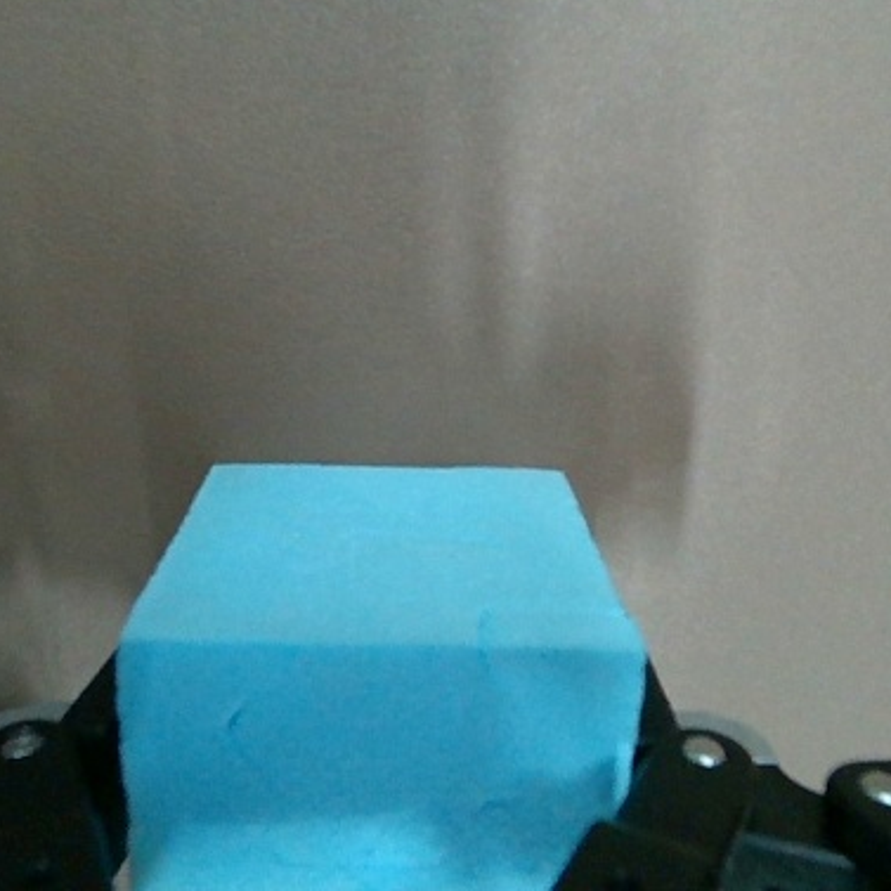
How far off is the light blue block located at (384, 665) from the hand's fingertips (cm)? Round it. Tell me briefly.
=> The light blue block located at (384, 665) lies roughly 7 centimeters from the fingertips.
